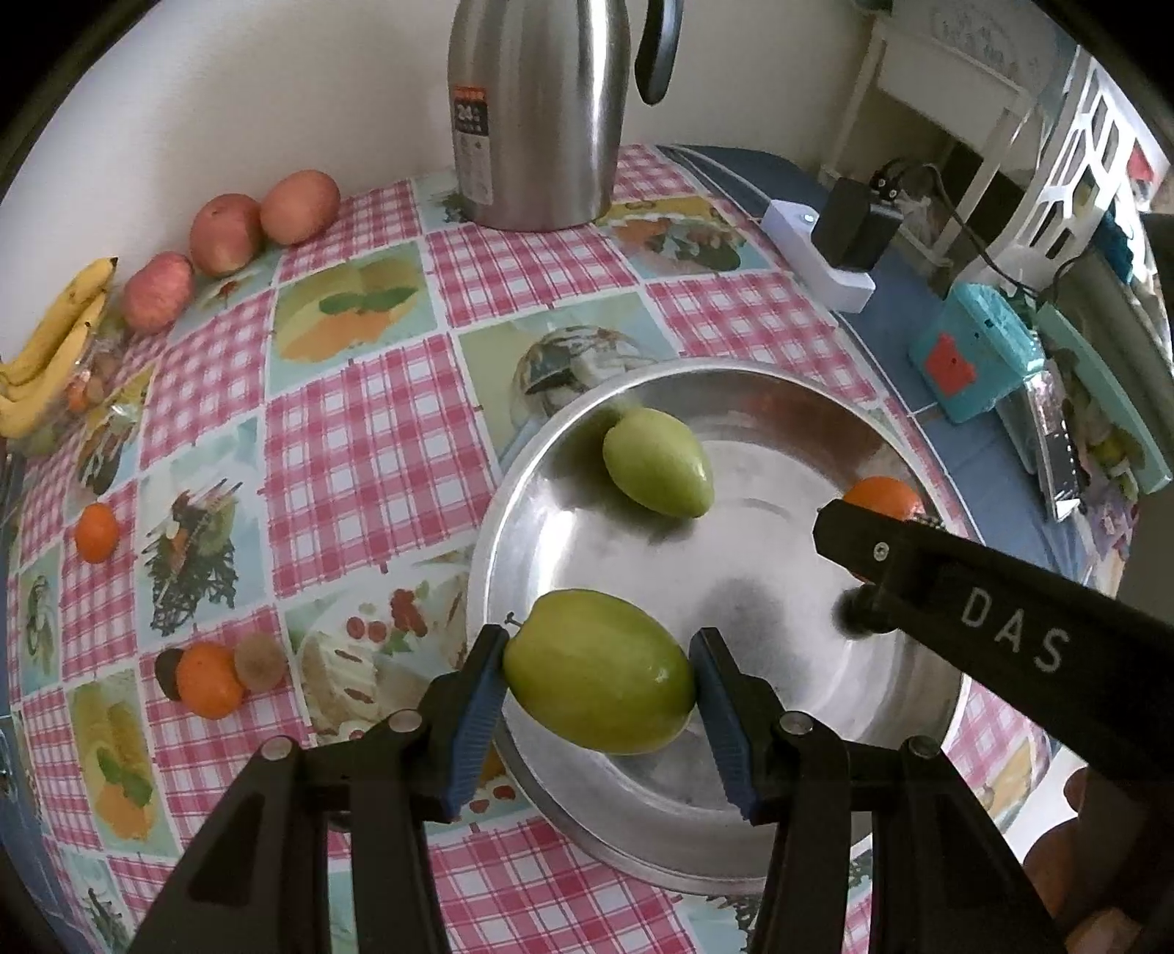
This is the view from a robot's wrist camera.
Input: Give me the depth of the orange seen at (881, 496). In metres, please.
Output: About 0.122 metres.
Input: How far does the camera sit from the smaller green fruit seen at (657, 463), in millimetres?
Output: Close to 174 millimetres.
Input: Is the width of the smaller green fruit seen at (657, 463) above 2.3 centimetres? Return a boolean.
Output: true
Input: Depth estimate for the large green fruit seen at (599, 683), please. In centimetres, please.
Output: 9.1 centimetres or so.
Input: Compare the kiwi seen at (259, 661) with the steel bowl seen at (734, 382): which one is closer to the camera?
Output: That would be the kiwi.
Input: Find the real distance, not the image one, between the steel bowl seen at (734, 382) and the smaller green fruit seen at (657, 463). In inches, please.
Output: About 2.5 inches, straight-line.
